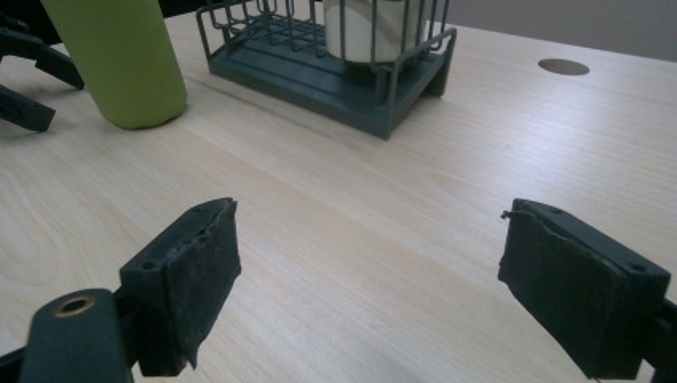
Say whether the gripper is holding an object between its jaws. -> No, the jaws are empty.
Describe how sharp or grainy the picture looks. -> The picture is slightly soft and grainy, though the main shapes are still clear.
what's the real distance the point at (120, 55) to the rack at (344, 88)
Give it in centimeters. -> 16.7 cm
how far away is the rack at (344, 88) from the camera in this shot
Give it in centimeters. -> 29.2 cm
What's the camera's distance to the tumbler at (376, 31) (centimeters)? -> 23.7 cm
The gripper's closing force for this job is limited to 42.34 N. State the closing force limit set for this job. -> The closing force is limited to 42.34 N.
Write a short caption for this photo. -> An open black gripper over a pale wood-grain table, with a wire rack and a green cylinder beyond it.
